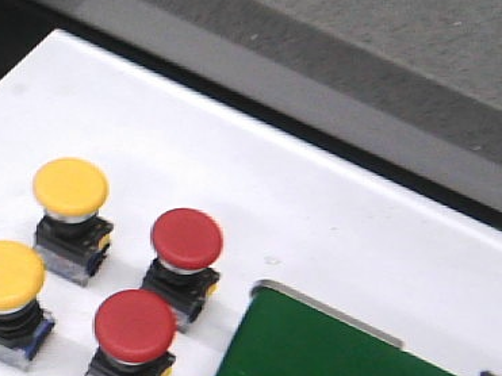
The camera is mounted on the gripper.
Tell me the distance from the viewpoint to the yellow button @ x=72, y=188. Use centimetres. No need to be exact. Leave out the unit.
34
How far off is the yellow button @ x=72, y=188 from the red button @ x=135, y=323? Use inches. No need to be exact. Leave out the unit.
3
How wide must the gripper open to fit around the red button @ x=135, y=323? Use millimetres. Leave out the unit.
36
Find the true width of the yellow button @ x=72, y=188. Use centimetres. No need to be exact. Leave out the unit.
4
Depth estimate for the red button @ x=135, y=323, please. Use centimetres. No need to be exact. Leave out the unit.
31
